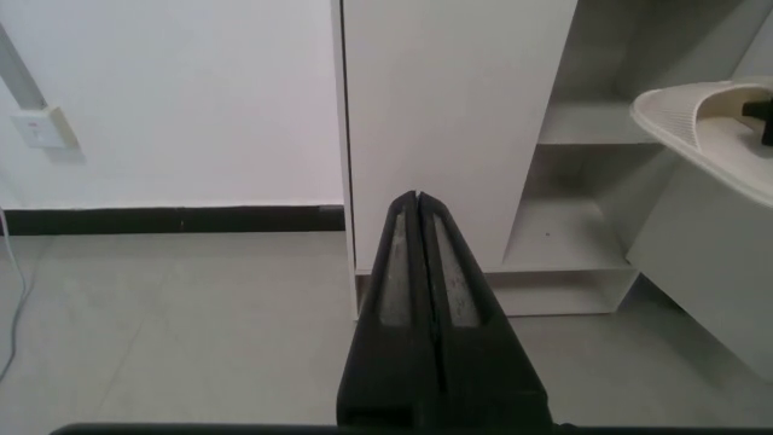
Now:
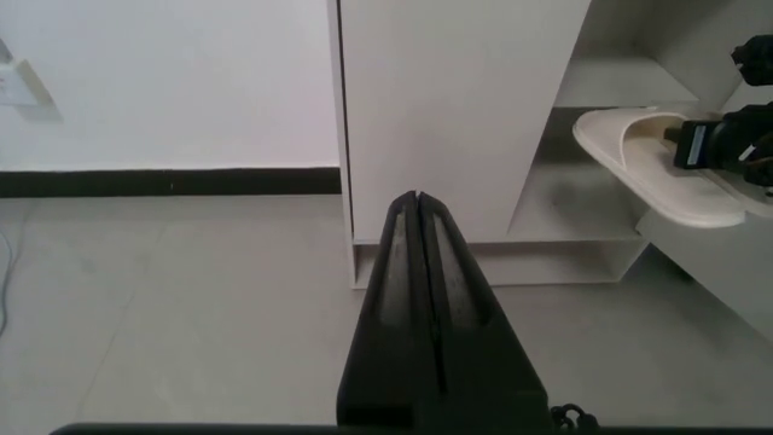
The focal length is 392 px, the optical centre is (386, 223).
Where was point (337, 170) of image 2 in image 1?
[341, 207]
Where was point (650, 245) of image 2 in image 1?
[640, 276]
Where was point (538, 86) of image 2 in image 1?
[522, 124]
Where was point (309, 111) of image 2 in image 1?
[315, 152]
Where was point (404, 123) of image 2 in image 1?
[403, 159]
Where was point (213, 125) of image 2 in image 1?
[224, 165]
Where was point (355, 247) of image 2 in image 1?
[357, 277]
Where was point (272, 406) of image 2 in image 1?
out of view
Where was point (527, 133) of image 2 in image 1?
[515, 167]
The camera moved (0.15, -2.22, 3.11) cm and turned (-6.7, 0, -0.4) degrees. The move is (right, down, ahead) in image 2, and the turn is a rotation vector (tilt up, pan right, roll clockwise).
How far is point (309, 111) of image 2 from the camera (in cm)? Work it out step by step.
In image 1: (315, 152)
Lens distortion: small
Corrected for the turn = (315, 152) rotated by (6.7, 0, 0.4) degrees = (314, 103)
Disparity in y = 103 - 111 = -8 px, too small to triangulate
Depth ≈ 66.4 cm
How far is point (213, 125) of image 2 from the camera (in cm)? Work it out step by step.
In image 1: (224, 165)
Lens distortion: small
Corrected for the turn = (224, 165) rotated by (6.7, 0, 0.4) degrees = (221, 116)
Disparity in y = 116 - 125 = -9 px, too small to triangulate
Depth ≈ 67.5 cm
